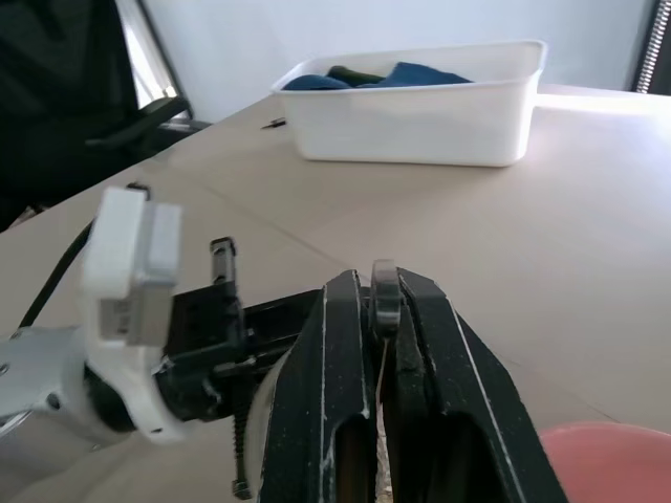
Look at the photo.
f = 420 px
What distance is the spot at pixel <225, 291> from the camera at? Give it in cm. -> Depth: 16.6 cm.
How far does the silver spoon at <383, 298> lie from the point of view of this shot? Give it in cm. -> I'd estimate 6.7 cm.
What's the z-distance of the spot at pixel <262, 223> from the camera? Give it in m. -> It's roughly 0.406 m from the lens.
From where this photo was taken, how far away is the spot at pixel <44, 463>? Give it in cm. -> Estimated at 16.1 cm.
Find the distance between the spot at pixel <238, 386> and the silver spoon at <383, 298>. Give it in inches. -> 4.1 in
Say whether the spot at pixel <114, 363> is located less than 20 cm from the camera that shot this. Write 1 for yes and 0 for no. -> 1
